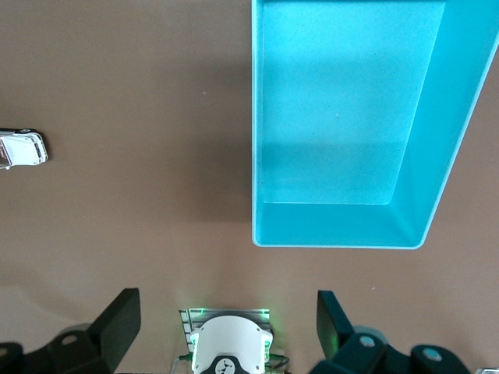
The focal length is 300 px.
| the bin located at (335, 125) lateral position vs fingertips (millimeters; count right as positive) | 136 |
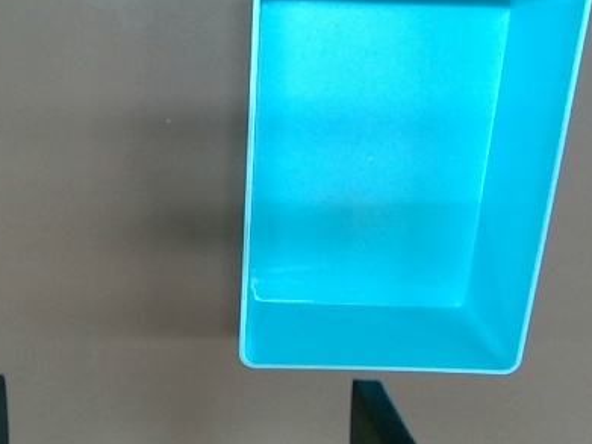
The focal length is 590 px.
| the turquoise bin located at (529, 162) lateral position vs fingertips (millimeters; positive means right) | 267 |
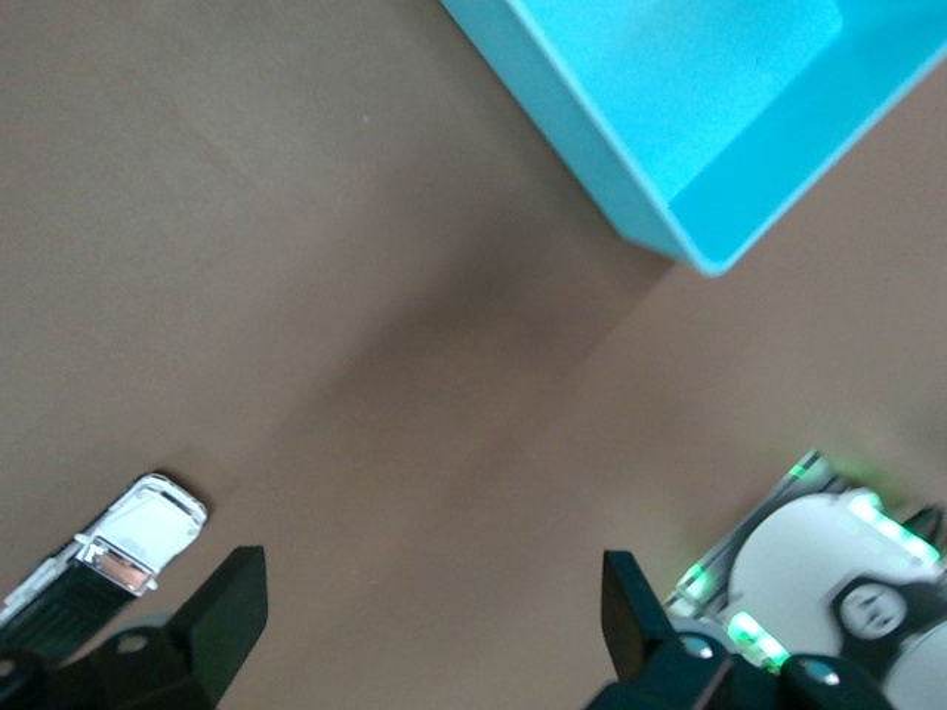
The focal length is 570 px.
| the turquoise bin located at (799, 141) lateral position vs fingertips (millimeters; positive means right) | 214 |
